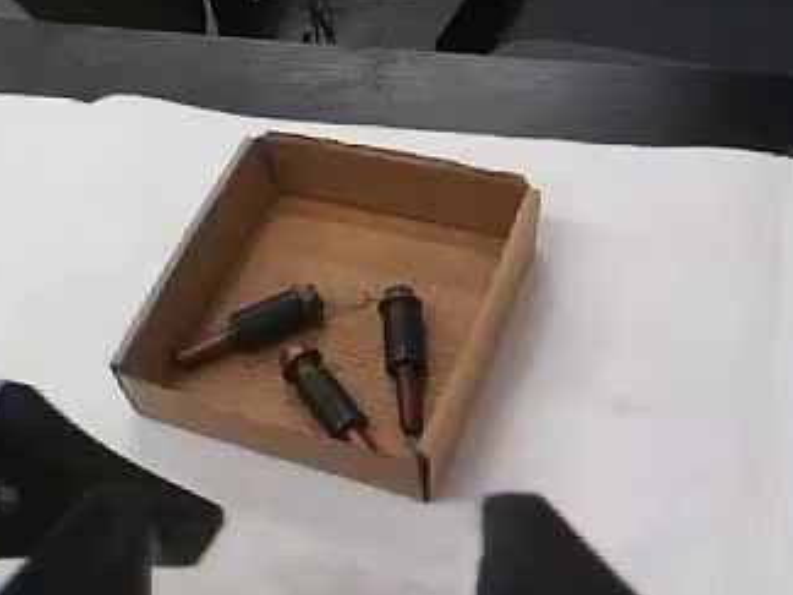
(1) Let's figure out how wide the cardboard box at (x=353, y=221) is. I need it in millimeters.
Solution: 157
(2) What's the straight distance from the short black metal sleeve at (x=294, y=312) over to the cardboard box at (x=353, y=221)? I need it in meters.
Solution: 0.072
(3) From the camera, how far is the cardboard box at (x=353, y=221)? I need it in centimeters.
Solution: 61.5
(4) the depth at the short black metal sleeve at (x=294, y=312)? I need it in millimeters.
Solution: 567
